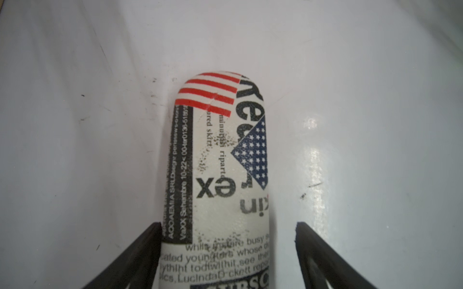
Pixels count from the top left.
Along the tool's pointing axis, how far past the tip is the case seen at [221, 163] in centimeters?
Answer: 1.2
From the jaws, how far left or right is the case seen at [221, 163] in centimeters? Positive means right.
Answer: -0.5
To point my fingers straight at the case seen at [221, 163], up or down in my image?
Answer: up
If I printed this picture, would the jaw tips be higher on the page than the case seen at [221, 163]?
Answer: no
